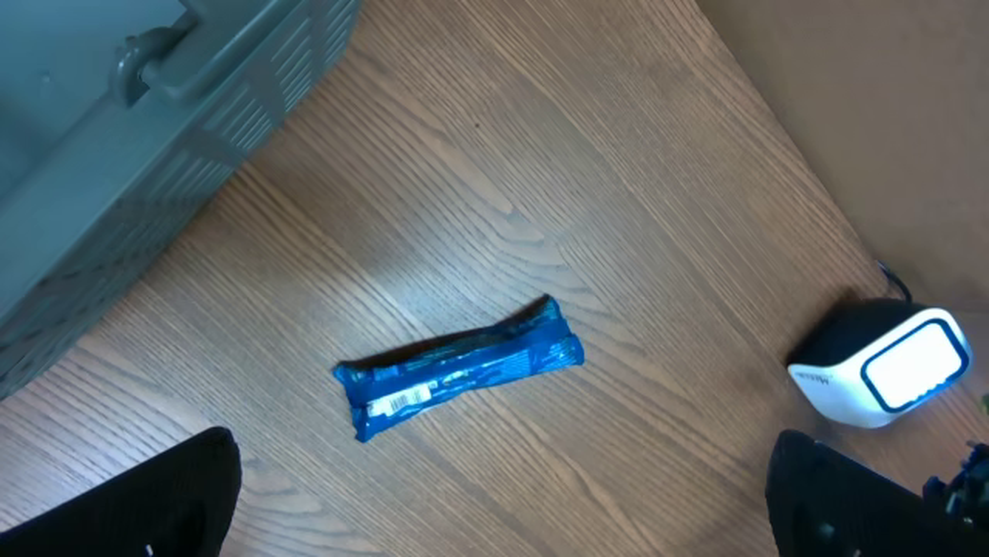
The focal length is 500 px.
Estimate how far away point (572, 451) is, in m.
0.459
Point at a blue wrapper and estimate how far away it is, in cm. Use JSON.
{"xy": [407, 379], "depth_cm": 37.7}
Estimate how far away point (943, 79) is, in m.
0.362
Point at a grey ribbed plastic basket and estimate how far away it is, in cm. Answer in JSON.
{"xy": [104, 200], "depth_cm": 16.1}
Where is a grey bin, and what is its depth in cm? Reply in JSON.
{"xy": [139, 115], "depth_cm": 16.2}
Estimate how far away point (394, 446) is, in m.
0.414
